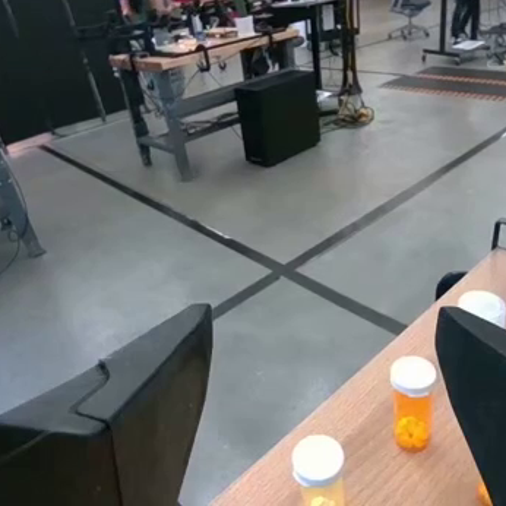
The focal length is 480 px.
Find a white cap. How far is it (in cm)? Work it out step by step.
Pixel: (319, 452)
Endpoints: (291, 460), (344, 460)
Size in pixels = 344 − 291 = 53 px
Physical size ≈ 2.7 cm
Depth = focal length × physical size ÷ size in pixels = 480 × 2.7 ÷ 53 = 24.5 cm
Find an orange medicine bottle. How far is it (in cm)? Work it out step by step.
Pixel: (413, 373)
Endpoints: (394, 404), (432, 404)
Size in pixels = 432 − 394 = 38 px
Physical size ≈ 2.2 cm
Depth = focal length × physical size ÷ size in pixels = 480 × 2.2 ÷ 38 = 27.8 cm
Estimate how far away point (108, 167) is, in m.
3.91
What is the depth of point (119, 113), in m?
5.08
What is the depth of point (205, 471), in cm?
143.0
